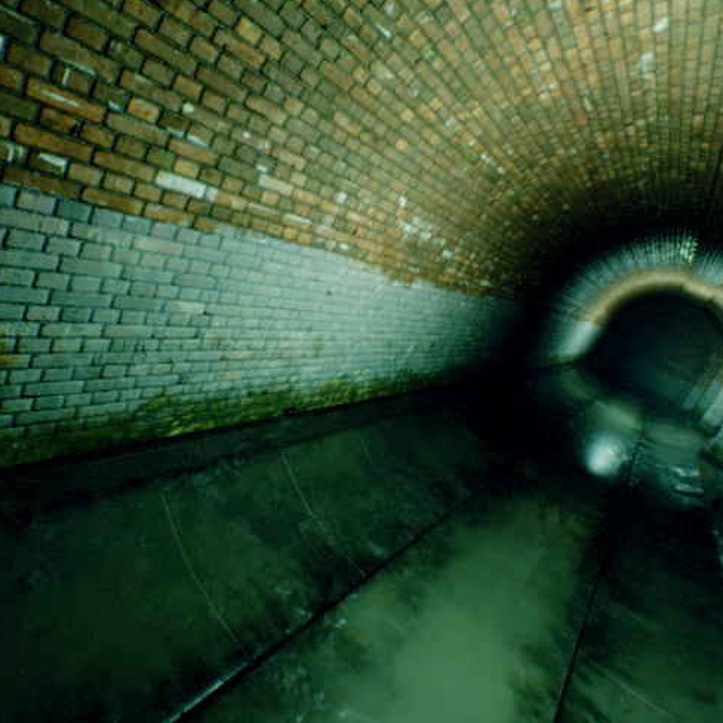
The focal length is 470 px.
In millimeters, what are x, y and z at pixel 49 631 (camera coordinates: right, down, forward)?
(-1615, 1391, 2590)

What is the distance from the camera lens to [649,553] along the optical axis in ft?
22.1

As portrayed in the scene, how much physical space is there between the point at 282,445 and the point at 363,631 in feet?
5.60

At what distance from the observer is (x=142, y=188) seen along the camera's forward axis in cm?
240

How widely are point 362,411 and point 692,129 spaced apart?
14.7 ft

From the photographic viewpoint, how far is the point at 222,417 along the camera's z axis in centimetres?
394

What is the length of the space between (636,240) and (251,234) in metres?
9.12

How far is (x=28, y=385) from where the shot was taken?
2.57 metres

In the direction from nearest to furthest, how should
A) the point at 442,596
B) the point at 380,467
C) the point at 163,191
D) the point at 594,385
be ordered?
the point at 163,191 < the point at 442,596 < the point at 380,467 < the point at 594,385

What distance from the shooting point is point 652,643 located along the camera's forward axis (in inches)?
189

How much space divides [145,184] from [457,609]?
13.6ft

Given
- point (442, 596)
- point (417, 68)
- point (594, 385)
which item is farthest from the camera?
point (594, 385)

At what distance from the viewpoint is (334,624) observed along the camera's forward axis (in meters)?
3.65

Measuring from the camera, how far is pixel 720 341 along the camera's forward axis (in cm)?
2007

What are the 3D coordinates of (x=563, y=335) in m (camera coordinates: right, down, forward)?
(6.00, -0.81, 13.90)

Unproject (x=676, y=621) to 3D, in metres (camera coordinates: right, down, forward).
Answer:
(3.42, 2.80, 5.26)

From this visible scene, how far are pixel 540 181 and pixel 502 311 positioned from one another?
3.12m

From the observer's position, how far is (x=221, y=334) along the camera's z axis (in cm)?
341

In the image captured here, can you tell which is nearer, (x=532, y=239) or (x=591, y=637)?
(x=591, y=637)

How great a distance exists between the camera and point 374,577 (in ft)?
14.0

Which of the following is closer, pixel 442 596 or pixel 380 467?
pixel 442 596

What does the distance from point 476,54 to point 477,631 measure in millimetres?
4531

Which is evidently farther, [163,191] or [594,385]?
[594,385]
